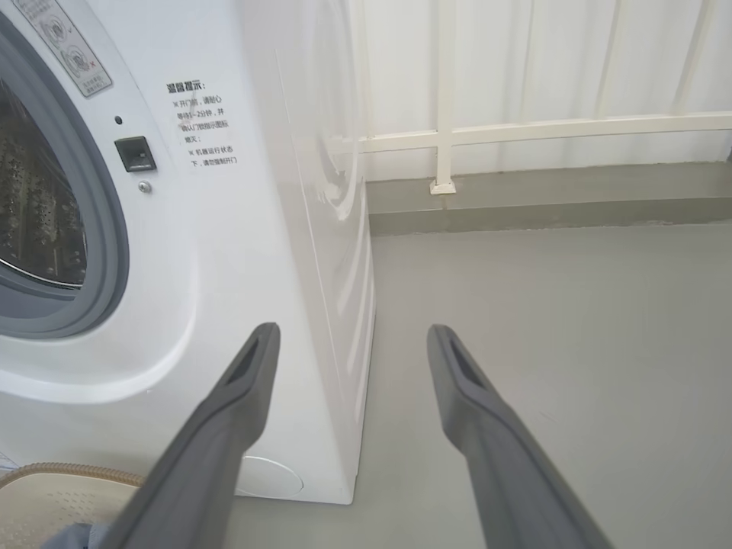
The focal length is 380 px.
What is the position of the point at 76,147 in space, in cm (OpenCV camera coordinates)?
(-19.7, -8.7, 24.5)

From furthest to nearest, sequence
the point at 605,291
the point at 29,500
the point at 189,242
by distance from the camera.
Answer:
the point at 605,291, the point at 29,500, the point at 189,242

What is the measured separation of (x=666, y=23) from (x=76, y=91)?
125.7cm

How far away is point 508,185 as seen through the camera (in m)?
1.187

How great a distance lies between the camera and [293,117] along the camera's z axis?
25.9 centimetres

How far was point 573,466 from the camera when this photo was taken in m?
0.510

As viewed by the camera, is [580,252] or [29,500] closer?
[29,500]

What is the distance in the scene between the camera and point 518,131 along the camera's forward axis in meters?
1.101

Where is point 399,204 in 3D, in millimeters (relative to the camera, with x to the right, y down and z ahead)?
(94, -208, 1153)

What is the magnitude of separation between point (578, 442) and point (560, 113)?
0.920 metres

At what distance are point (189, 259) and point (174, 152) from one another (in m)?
0.091

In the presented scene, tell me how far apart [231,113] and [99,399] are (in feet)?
1.173

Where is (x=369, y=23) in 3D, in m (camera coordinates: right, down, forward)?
(0.005, -0.659, 1.029)

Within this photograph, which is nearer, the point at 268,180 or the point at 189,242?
the point at 268,180

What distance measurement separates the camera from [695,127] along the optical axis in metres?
1.058

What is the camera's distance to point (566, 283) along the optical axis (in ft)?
2.853

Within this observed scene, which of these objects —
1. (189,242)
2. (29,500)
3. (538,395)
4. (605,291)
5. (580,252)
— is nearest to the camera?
(189,242)

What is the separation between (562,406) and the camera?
1.949 feet

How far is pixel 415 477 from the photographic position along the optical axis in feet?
1.682

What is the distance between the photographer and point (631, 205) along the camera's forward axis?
3.372 ft

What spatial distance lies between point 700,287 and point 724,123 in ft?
1.839

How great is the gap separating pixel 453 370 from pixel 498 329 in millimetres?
717

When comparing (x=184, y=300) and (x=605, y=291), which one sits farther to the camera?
(x=605, y=291)
